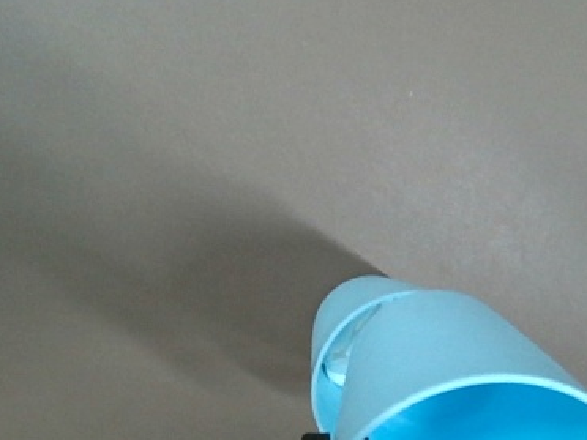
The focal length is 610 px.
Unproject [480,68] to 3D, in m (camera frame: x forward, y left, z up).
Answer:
(0.294, -0.091, 0.074)

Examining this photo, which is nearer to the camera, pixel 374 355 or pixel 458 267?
pixel 374 355

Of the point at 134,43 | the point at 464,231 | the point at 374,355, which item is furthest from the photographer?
the point at 464,231

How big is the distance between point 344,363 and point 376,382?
11.7 centimetres

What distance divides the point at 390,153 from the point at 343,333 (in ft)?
0.316

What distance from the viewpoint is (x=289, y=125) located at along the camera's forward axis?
291 millimetres

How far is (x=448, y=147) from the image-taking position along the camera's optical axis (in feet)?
0.975

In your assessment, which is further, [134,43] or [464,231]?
[464,231]

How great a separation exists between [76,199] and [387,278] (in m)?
0.146

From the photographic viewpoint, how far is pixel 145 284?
29.4 centimetres

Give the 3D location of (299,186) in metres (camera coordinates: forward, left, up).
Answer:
(0.294, -0.003, 0.015)

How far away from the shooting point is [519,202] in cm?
30.3

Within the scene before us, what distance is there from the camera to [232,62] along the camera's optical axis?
286 millimetres

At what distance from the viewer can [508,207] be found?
303 mm

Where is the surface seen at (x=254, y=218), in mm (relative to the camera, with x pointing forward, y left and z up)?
(294, 17, 0)

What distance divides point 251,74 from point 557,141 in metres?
0.155

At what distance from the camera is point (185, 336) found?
29.7 centimetres

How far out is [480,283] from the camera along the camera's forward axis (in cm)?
30.6

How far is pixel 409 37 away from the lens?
0.290 meters

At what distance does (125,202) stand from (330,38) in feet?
0.393

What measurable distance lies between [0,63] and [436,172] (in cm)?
19.8

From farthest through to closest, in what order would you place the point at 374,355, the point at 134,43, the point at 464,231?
1. the point at 464,231
2. the point at 134,43
3. the point at 374,355

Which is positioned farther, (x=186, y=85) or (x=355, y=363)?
(x=186, y=85)
